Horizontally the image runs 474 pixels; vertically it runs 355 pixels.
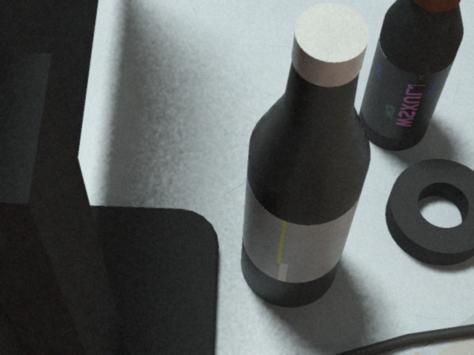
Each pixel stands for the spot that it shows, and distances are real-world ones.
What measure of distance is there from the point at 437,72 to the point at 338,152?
0.147 metres

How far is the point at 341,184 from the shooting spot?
1.406ft

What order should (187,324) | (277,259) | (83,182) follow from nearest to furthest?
(83,182) < (277,259) < (187,324)

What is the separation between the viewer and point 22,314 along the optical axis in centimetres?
35.4

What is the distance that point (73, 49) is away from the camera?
1.599 feet

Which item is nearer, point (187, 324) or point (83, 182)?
point (83, 182)

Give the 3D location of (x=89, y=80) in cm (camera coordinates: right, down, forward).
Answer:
(-10.2, -6.7, 63.0)

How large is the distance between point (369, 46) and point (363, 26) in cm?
28.8

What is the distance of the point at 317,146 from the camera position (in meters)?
0.409

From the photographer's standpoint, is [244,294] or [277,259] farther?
[244,294]

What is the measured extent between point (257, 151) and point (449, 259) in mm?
185

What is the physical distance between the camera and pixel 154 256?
556 mm

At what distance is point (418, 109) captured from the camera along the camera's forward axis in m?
0.565

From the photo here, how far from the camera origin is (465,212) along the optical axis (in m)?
0.576

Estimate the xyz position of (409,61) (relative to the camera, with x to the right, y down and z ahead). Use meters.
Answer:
(0.099, -0.067, 0.524)

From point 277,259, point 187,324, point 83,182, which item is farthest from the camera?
point 187,324

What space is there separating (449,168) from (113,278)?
0.223 m

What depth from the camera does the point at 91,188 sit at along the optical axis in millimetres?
589

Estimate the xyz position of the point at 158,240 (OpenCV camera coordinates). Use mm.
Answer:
(-48, 39, 561)

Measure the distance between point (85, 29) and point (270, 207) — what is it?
16.2 centimetres

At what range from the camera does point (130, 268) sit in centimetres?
55.2

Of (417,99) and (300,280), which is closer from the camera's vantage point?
(300,280)

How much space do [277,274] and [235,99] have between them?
158 mm
